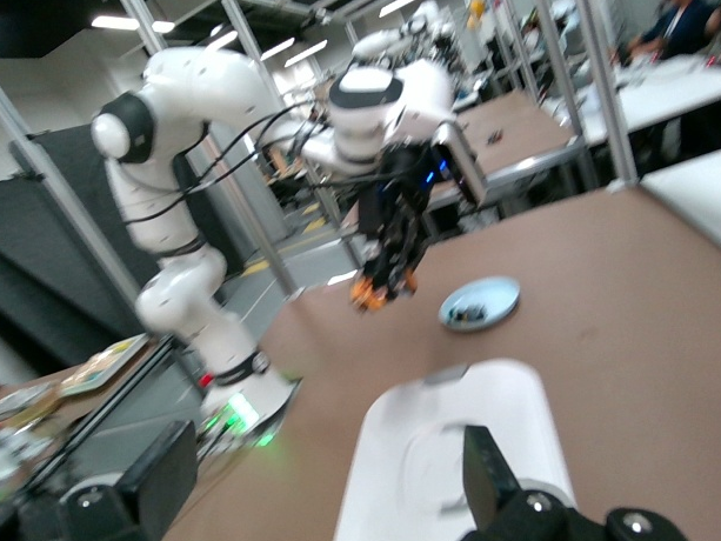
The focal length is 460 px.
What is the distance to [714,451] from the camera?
1.753ft

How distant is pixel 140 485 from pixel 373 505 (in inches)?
19.53

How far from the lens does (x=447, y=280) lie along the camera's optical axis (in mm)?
1258

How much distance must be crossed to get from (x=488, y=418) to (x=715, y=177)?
96.9 centimetres

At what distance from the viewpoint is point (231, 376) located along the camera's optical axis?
0.94 m

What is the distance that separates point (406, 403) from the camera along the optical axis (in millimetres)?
693

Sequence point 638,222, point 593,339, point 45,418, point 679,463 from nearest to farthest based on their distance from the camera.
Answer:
1. point 679,463
2. point 593,339
3. point 638,222
4. point 45,418

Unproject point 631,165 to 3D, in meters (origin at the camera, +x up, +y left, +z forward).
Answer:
(0.299, -0.770, 1.277)

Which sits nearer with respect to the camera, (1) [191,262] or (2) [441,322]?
(1) [191,262]

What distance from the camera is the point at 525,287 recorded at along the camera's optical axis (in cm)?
104.5

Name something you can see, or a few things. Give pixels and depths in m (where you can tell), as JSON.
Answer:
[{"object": "switch", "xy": [467, 314], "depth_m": 1.025}, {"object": "box", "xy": [479, 421]}]

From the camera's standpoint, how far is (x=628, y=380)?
0.68 metres

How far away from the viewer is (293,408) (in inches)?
40.42

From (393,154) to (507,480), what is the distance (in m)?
0.54

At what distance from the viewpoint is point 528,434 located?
1.726 feet

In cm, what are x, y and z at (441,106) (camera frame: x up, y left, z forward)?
(21.8, -10.8, 60.2)

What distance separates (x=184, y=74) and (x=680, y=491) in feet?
2.81

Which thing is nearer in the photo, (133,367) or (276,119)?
(276,119)
